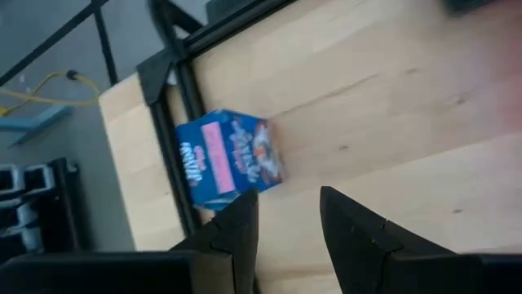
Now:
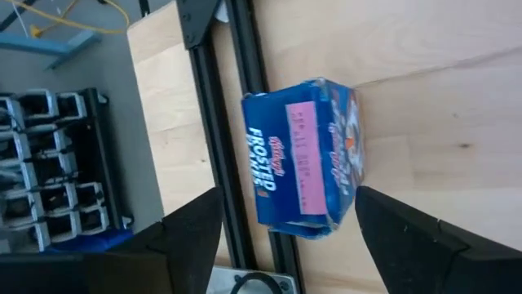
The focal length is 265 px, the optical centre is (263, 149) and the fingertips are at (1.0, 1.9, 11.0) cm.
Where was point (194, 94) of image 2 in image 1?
[155, 139]
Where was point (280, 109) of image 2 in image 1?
[198, 129]
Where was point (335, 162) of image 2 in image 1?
[237, 157]
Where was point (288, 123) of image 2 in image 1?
[204, 137]
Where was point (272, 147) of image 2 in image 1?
[196, 152]
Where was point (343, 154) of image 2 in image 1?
[250, 157]
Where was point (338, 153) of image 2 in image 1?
[240, 153]
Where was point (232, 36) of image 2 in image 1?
[181, 94]
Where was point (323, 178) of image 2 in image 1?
[230, 168]
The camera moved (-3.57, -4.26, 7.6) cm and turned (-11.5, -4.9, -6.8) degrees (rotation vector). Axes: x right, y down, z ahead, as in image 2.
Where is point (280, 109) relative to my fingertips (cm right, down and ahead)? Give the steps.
Same point in image 1: (198, 129)
Lens distortion: small
With the camera's turn undone = (198, 129) rotated by (11.5, 4.9, 6.8) degrees = (226, 68)
Parallax in x = 226 - 280 = -54 px
Pixels from centre = 226 - 263 = -37 px
Depth = (focal length * move right - pixels from centre * move ahead) / parallax = (265 * (-3.57) - (-37) * 7.6) / (-54) = (-946.05 - (-281.2)) / (-54) = -664.85 / (-54) = 12.3 cm
Right of the camera = (x - centre x) * depth / focal length = (280 - 263) * 12.3 / 265 = 0.8 cm
Down from the camera = (y - centre y) * depth / focal length = (109 - 149) * 12.3 / 265 = -1.9 cm
From the fingertips = (right, down, depth) - fingertips = (0.8, -1.9, 12.3) - (1.0, 1.9, 11.0) = (-0.2, -3.8, 1.3) cm
If I closed now, would that point be between the fingertips? no
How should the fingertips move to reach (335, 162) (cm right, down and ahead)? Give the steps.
Same point in image 1: (237, 157)
Lens distortion: small
With the camera's turn undone = (237, 157) rotated by (11.5, 4.9, 6.8) degrees = (262, 102)
Parallax in x = 262 - 335 = -73 px
Pixels from centre = 262 - 263 = -1 px
Depth = (focal length * move right - pixels from centre * move ahead) / parallax = (265 * (-3.57) - (-1) * 7.6) / (-73) = (-946.05 - (-7.6)) / (-73) = -938.45 / (-73) = 12.9 cm
Right of the camera = (x - centre x) * depth / focal length = (335 - 263) * 12.9 / 265 = 3.5 cm
Down from the camera = (y - centre y) * depth / focal length = (162 - 149) * 12.9 / 265 = 0.6 cm
From the fingertips = (right, down, depth) - fingertips = (3.5, 0.6, 12.9) - (1.0, 1.9, 11.0) = (2.5, -1.3, 1.9) cm
If I closed now, would that point be between the fingertips? no
